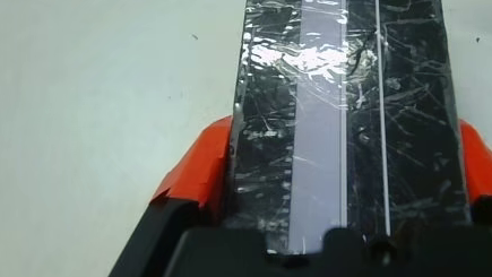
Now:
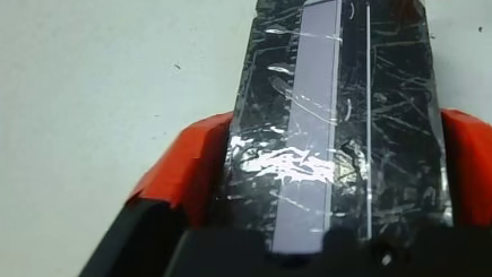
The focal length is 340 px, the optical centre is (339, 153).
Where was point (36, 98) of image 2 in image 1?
[45, 47]
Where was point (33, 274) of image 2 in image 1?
[20, 207]
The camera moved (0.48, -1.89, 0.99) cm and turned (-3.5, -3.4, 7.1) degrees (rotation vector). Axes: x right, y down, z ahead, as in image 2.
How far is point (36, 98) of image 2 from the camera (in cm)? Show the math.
Same point in image 1: (45, 47)
Lens distortion: small
Without the rotation = (45, 47) rotated by (3.5, 3.4, -7.1) degrees = (62, 65)
Disparity in y = 65 - 98 = -33 px
Pixels from centre = 65 - 153 = -88 px
Depth = (focal length * move down - pixels from centre * move ahead) / disparity = (340 * (-1.89) - (-88) * 0.99) / (-33) = (-642.6 - (-87.12)) / (-33) = -555.48 / (-33) = 16.8 cm
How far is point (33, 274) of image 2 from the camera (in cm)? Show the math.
Same point in image 1: (20, 207)
Lens distortion: too large to triangulate
Estimated depth: about 12.7 cm
